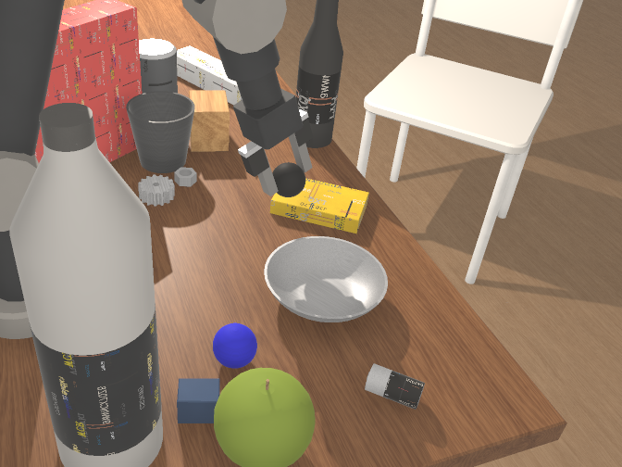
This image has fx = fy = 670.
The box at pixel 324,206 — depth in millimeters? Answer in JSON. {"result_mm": 837}
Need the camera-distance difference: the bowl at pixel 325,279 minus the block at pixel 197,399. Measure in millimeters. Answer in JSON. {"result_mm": 182}
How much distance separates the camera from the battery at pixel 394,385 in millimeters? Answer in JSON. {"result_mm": 618}
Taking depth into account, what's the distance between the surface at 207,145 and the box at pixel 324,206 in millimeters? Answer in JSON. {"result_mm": 216}
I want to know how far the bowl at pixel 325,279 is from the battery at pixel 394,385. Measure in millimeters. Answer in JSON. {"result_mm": 173}
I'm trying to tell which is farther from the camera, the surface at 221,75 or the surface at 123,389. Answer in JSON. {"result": "surface at 221,75"}
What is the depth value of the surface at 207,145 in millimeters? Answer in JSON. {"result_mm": 945}
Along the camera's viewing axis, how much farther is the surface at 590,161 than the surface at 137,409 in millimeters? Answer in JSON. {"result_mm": 2096}
